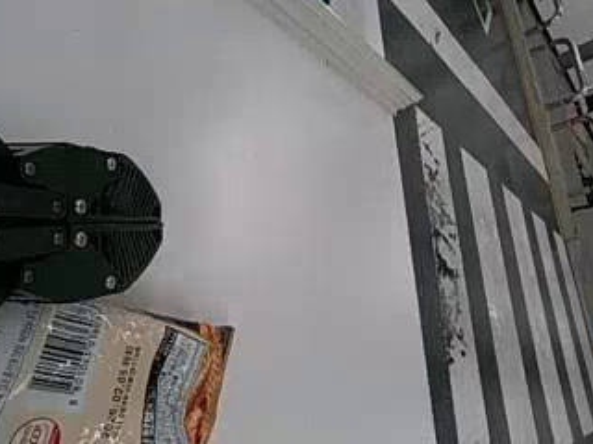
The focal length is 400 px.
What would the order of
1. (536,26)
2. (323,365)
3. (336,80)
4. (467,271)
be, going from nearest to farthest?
(323,365) < (336,80) < (467,271) < (536,26)

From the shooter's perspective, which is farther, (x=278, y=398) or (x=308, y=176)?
(x=308, y=176)

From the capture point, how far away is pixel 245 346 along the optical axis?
0.919 feet

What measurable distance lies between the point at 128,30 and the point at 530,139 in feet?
20.895

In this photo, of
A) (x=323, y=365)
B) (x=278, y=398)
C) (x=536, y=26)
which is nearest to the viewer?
(x=278, y=398)

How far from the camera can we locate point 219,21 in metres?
0.349

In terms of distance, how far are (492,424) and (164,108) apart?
2.729 meters

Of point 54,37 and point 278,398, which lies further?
point 278,398

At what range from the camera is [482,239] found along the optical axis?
3.040m

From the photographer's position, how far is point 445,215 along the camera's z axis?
262.7cm

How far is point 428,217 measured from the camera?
7.941ft

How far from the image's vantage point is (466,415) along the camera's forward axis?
214.8cm

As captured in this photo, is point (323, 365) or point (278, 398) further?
point (323, 365)

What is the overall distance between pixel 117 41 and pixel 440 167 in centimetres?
274.3

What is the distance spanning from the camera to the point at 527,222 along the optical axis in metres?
4.214

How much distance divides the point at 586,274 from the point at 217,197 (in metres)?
6.841

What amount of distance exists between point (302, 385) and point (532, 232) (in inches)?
184.61

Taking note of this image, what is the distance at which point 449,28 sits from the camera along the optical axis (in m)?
3.884

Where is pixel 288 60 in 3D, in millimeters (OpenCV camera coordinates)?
(-9, -166, 410)

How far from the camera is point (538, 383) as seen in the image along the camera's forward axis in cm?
316.2

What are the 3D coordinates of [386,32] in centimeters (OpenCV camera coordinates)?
(59.8, -127.1, 268.7)

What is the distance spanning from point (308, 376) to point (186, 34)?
0.946 feet

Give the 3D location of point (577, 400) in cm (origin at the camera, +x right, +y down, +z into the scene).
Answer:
(268.7, 171.6, 390.4)
